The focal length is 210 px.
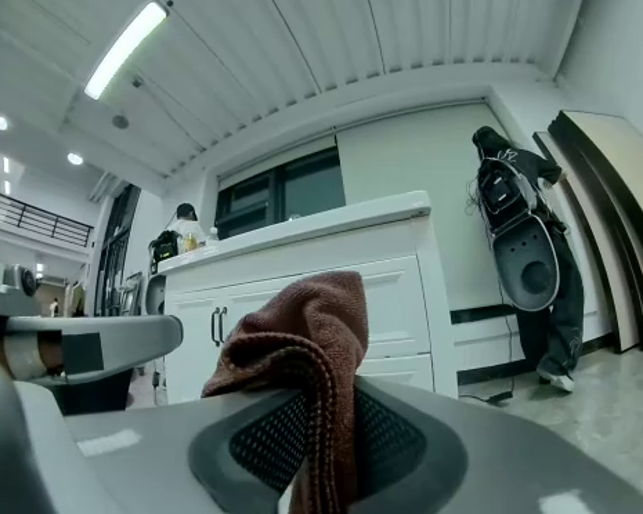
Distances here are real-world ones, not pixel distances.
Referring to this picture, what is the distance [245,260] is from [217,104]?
2547mm

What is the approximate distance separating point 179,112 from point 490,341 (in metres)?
3.831

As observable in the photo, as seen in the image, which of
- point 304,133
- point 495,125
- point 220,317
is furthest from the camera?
point 304,133

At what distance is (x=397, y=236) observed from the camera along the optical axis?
0.483 metres

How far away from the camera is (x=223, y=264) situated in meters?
0.669

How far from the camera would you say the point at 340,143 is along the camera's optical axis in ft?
7.080

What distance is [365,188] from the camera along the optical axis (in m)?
1.908

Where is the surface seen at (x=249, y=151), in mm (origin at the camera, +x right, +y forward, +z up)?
(-929, 2505, 1359)

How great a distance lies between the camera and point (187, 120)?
2.235 m

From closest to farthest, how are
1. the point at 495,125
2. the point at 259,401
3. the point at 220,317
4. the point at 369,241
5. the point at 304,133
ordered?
the point at 259,401, the point at 369,241, the point at 220,317, the point at 495,125, the point at 304,133

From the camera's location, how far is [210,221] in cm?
265.1

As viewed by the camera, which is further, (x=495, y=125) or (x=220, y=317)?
(x=495, y=125)

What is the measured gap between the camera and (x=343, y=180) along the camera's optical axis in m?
2.031

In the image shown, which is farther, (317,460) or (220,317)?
(220,317)

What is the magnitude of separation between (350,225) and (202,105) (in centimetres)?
278.6

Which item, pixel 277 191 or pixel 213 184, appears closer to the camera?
pixel 277 191

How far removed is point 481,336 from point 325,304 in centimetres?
147.3

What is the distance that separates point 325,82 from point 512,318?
274.7 centimetres

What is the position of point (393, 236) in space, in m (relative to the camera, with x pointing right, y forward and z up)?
(0.174, 0.487, 0.051)

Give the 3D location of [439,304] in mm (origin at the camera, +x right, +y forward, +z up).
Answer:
(258, 408, -103)

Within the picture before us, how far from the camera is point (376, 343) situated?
44.0cm

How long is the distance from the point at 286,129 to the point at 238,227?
1.294 metres

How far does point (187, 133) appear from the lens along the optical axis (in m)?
2.430
